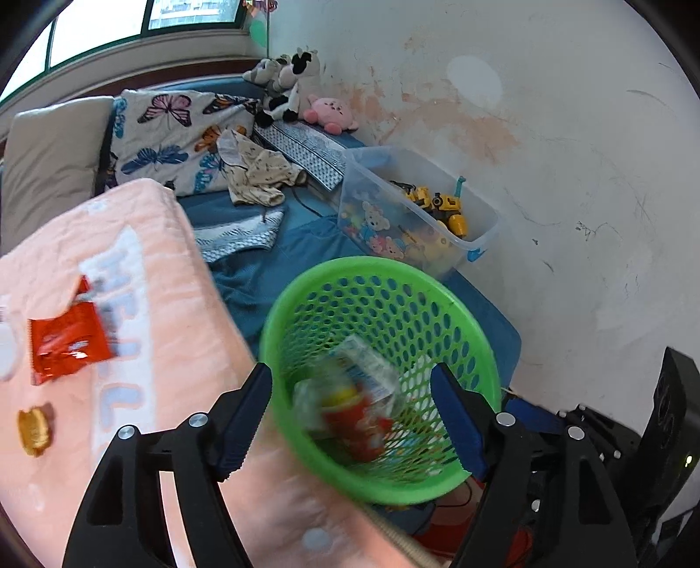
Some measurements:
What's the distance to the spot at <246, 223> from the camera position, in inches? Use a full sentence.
The z-distance from the camera to the spot at <246, 223> is 28.9 inches.

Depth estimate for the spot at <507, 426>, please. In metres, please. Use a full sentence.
In camera coordinates, the spot at <507, 426> has a depth of 0.068 metres.

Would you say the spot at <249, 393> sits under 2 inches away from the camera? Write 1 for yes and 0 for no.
0

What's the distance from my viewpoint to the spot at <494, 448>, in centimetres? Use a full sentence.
From the lens, the spot at <494, 448> is about 6.5 centimetres away.

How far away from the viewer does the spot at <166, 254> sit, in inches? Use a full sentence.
In this image, the depth of the spot at <166, 254> is roughly 10.0 inches.

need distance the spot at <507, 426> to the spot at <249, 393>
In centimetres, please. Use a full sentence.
As the crow flies, the spot at <507, 426> to the spot at <249, 393> is 9.0 centimetres.

